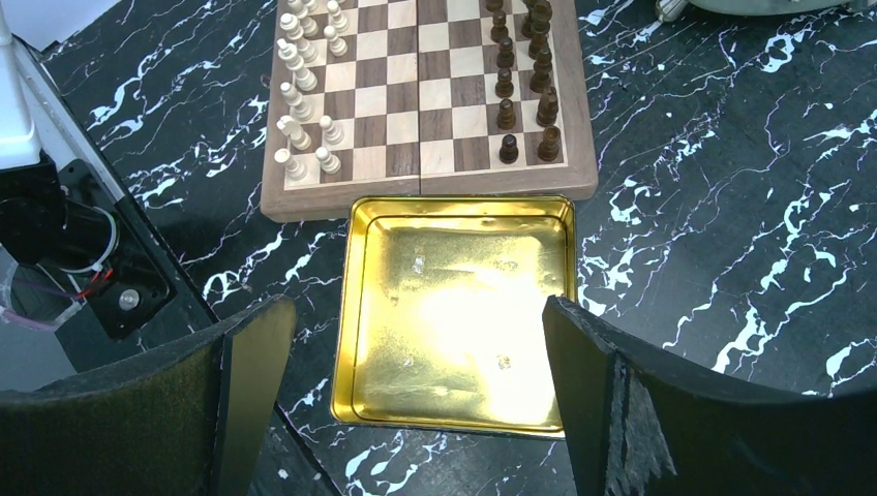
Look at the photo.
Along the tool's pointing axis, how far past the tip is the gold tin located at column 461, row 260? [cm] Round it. It's 15 cm.
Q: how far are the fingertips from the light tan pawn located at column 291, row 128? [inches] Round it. 11 in, roughly.
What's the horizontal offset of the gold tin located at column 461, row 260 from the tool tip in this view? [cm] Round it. Approximately 3 cm right.
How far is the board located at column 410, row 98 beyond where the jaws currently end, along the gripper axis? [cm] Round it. 28 cm ahead.
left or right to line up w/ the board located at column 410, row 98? I'm going with left.
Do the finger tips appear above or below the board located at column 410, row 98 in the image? The finger tips appear below the board located at column 410, row 98 in the image.
